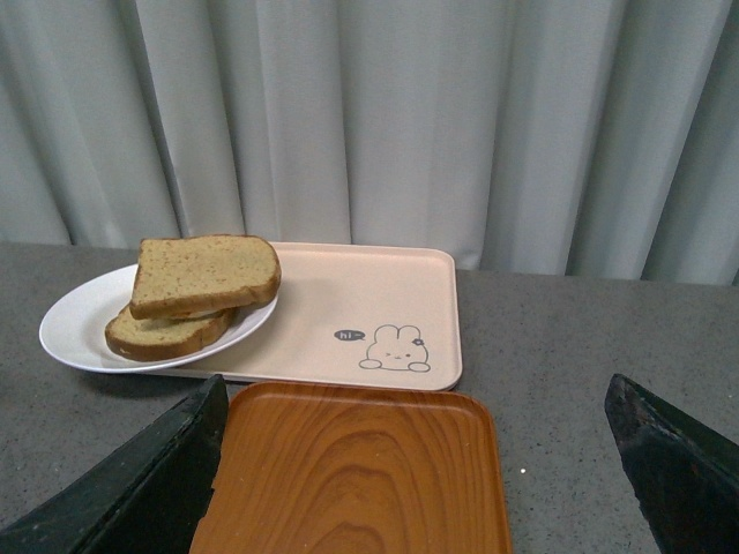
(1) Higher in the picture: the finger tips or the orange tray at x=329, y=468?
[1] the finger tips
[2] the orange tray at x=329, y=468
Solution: 1
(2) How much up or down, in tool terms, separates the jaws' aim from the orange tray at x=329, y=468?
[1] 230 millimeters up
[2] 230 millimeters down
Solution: 2
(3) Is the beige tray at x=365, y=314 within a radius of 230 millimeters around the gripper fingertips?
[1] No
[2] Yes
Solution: 1
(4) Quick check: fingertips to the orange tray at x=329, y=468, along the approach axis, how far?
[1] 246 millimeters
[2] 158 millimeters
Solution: 2
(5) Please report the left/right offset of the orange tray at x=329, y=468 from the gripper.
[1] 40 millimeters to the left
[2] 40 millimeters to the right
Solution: 1
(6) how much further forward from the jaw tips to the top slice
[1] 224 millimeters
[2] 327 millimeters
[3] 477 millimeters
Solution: 2
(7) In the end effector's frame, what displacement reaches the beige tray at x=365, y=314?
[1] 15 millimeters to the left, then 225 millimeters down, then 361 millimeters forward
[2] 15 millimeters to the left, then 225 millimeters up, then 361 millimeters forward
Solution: 1
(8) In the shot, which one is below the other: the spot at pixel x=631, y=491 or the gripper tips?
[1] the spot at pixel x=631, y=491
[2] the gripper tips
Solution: 1
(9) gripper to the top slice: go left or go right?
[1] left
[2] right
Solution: 1
